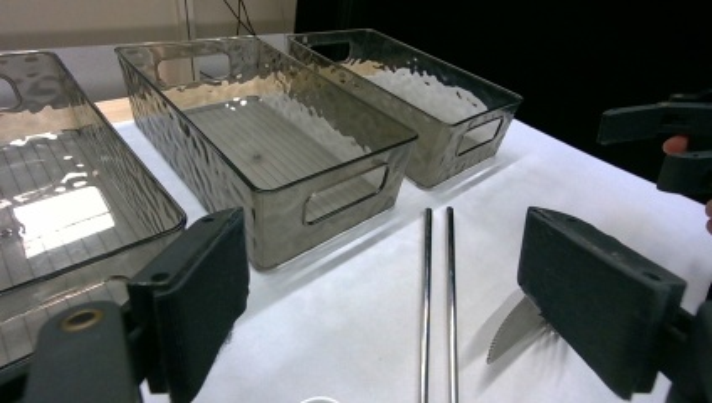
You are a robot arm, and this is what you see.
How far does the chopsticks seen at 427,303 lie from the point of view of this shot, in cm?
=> Maybe 26.6 cm.
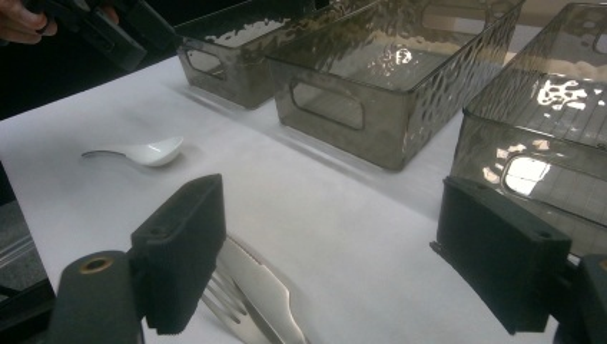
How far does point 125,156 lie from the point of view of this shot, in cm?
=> Maybe 33.2 cm.
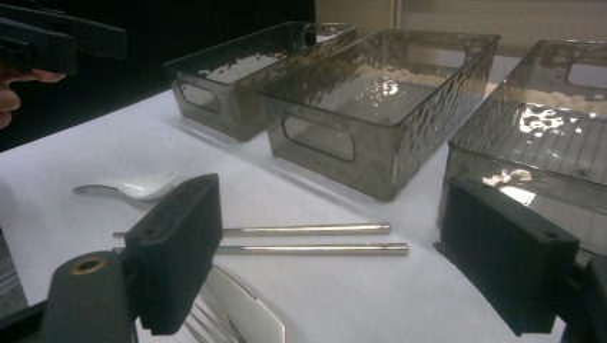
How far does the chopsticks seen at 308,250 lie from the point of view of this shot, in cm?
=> Maybe 24.0 cm.
